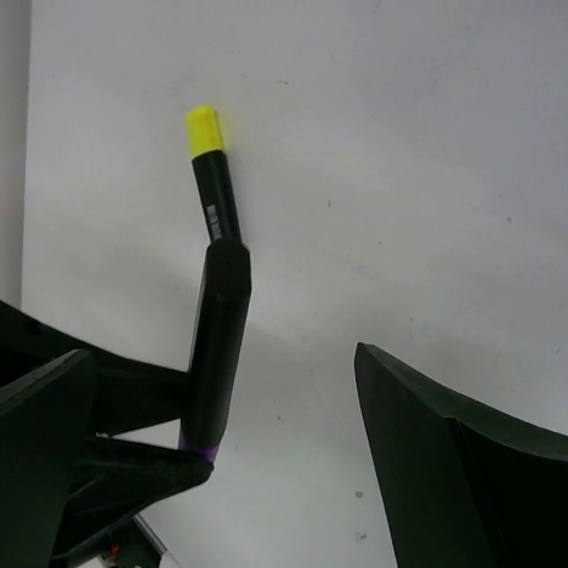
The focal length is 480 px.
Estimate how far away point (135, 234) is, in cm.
42.5
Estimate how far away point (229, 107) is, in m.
0.320
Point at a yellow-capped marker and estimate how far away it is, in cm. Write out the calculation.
Pixel: (203, 124)
Edges: (198, 107), (207, 150)
Apparent span = sqrt((207 - 198)^2 + (150 - 107)^2) = 44 px
Real span ≈ 3.0 cm
Depth = focal length * real span / apparent span = 480 * 3.0 / 44 = 32.7 cm
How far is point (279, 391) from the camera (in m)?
0.321
